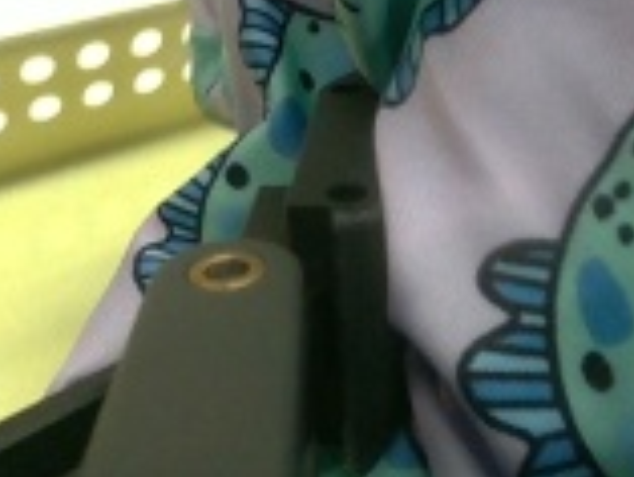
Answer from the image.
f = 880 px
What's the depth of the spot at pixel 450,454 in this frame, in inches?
About 3 inches
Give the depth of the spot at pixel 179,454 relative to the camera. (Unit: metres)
About 0.06 metres
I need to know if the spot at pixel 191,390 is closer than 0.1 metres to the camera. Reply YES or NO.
YES
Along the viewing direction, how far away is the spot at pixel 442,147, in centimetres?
About 9 centimetres
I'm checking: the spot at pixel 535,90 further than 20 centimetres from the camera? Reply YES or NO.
NO
